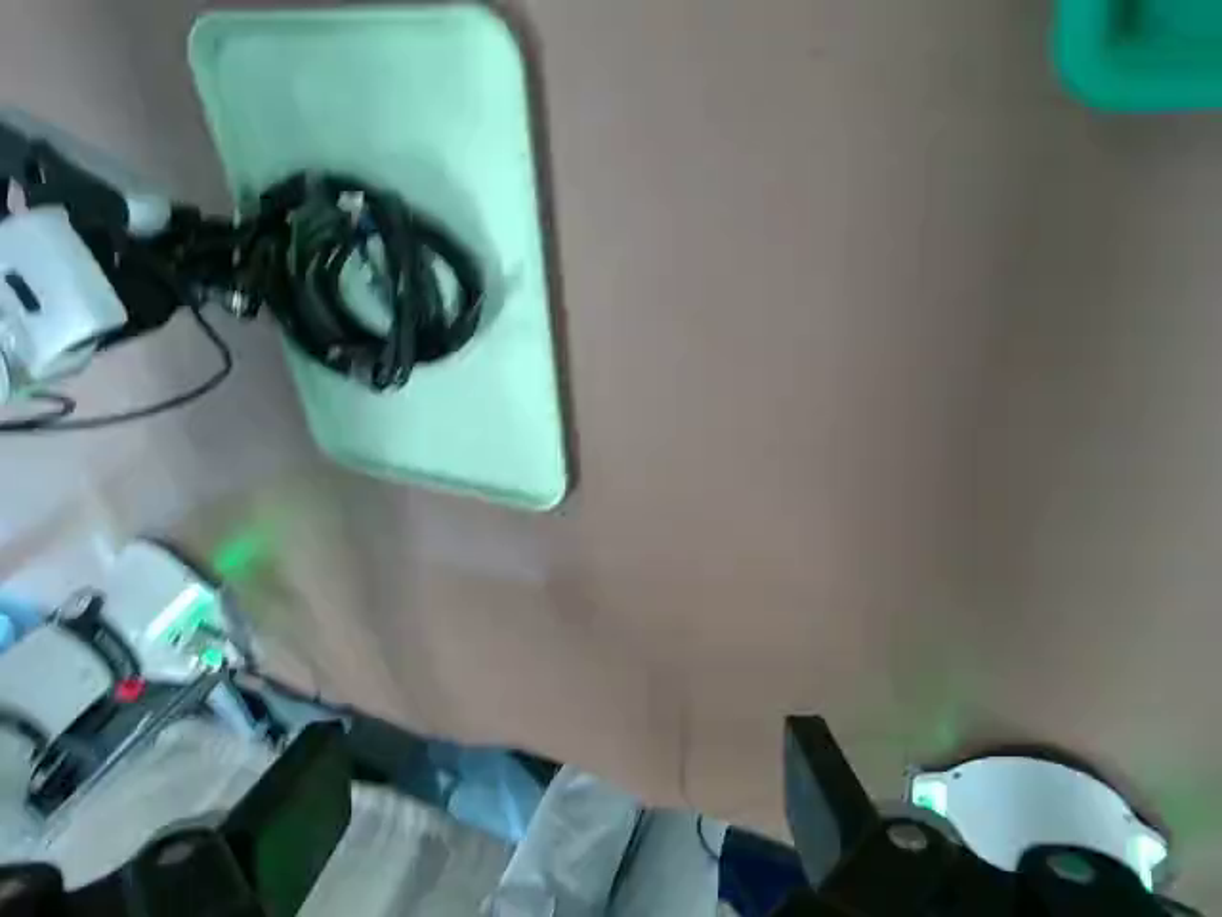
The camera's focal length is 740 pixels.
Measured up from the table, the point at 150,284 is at 12.7 cm.
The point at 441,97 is 0.0 cm above the table.
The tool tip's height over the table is 36.2 cm.
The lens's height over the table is 44.5 cm.
